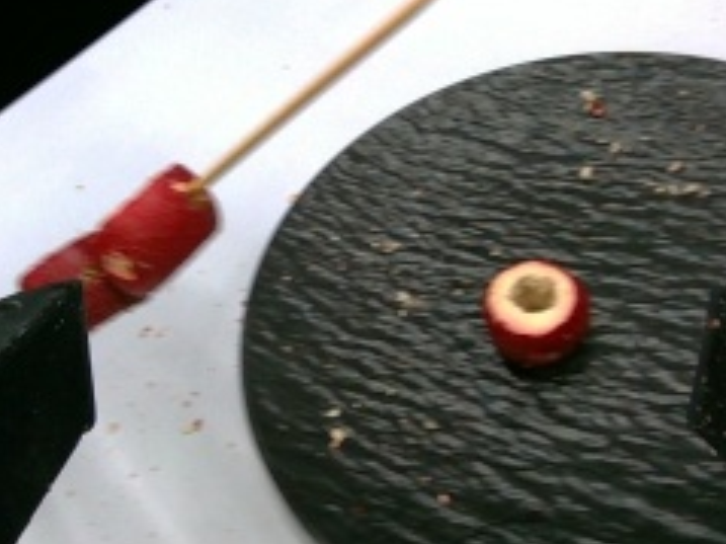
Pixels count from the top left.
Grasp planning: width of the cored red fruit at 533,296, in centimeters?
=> 2.8
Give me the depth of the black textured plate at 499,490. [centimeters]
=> 17.5
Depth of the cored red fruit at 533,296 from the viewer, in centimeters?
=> 19.6
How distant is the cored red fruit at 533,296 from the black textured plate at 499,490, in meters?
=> 0.056
